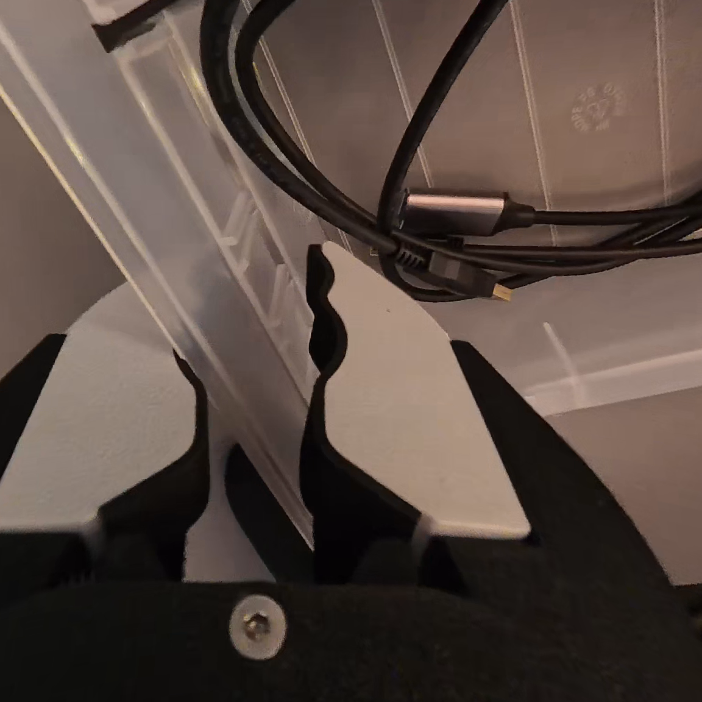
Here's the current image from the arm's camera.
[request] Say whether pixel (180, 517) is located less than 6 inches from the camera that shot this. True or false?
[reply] true
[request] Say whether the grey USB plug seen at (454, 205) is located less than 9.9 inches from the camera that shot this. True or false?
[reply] true
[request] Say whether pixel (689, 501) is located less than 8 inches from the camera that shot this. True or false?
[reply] false
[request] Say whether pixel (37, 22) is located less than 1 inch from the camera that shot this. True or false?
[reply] false
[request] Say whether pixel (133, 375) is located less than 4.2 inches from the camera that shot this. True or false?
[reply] true
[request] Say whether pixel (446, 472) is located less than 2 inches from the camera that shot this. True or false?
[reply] false
